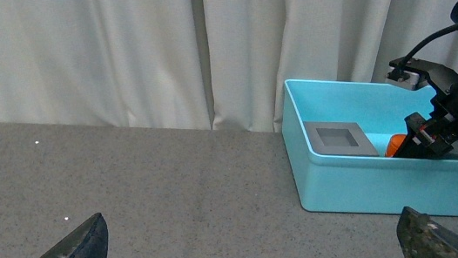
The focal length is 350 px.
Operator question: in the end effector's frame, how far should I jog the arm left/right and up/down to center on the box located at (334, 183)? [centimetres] 14.6 cm to the right, then 18.8 cm down
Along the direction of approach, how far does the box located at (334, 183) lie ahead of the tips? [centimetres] about 29.6 cm
